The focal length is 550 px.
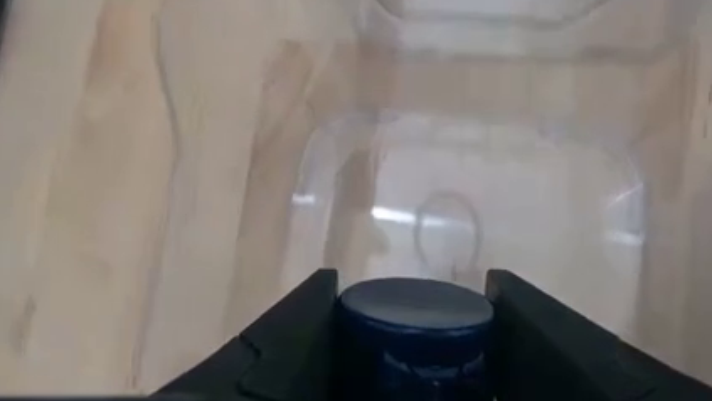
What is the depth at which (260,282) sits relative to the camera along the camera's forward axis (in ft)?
0.793

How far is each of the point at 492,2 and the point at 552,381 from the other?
0.688ft

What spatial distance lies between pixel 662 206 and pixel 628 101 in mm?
46

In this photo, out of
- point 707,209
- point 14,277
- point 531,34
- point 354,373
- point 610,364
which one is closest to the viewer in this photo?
point 610,364

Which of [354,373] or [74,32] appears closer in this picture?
[354,373]

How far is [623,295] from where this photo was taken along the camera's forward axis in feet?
0.702

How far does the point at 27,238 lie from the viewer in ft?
0.871

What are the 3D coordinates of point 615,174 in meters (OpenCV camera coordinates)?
(0.108, -0.011, 0.223)

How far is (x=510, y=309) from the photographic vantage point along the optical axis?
0.086 meters

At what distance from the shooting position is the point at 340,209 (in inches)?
9.48

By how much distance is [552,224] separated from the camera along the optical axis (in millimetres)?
224

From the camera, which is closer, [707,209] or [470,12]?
[707,209]

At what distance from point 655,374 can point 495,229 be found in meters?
0.166

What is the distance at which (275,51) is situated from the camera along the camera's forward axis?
0.853 ft

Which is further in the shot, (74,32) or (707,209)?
(74,32)

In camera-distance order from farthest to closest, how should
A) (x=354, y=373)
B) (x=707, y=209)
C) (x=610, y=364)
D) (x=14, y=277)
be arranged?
(x=14, y=277) → (x=707, y=209) → (x=354, y=373) → (x=610, y=364)

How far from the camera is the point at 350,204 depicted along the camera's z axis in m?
0.240

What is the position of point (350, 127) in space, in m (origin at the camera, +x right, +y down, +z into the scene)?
(-0.002, -0.033, 0.247)

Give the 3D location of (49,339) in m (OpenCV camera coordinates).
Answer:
(-0.141, 0.064, 0.254)

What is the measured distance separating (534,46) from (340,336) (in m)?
0.193

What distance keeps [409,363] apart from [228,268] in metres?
0.174

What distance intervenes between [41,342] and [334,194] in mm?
152

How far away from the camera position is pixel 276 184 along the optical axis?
24.8cm
